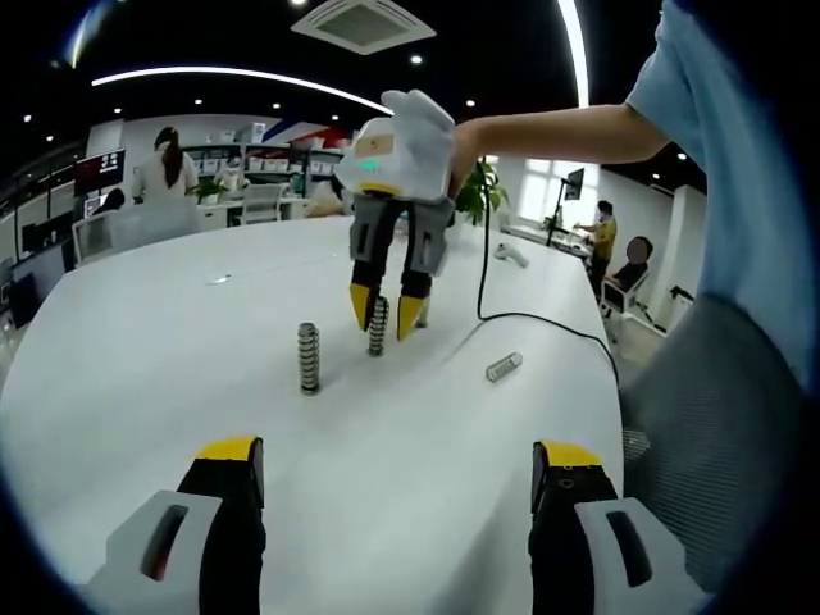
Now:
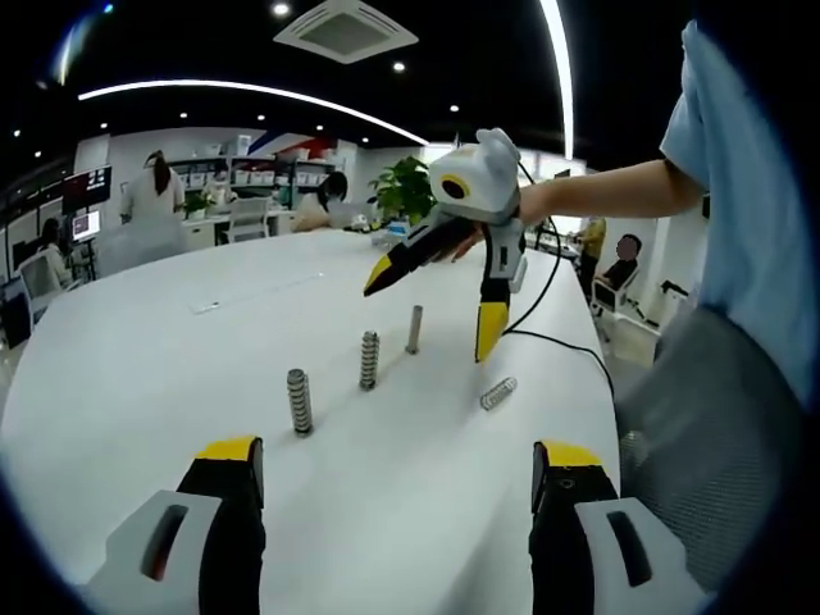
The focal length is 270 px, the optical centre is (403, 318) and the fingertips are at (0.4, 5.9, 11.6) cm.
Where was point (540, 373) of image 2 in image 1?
[546, 356]
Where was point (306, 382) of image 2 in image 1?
[317, 336]
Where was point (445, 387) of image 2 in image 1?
[451, 362]
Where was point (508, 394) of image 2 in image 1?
[514, 368]
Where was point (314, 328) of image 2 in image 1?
[325, 300]
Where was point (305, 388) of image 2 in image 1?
[315, 342]
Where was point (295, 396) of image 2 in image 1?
[304, 350]
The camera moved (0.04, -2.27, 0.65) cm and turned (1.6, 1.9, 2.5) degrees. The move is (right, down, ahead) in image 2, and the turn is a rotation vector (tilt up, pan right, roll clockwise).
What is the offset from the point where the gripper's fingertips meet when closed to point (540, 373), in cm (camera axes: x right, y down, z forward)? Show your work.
Same point in image 1: (546, 356)
Lens distortion: too large to triangulate
Depth ≈ 30.4 cm
Right of the camera ≈ 17.2 cm
Down from the camera ≈ 6.9 cm
Offset = (right, down, depth) − fingertips = (17.2, 6.9, 30.4) − (0.4, 5.9, 11.6) = (16.8, 1.0, 18.8) cm
Would the fingertips close on that exact spot? no
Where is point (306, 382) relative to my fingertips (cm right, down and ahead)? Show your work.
Same point in image 1: (317, 336)
Lens distortion: too large to triangulate
Depth ≈ 17.5 cm
Right of the camera ≈ -6.7 cm
Down from the camera ≈ 4.4 cm
Offset = (right, down, depth) − fingertips = (-6.7, 4.4, 17.5) − (0.4, 5.9, 11.6) = (-7.1, -1.5, 5.9) cm
Would the fingertips close on that exact spot? no
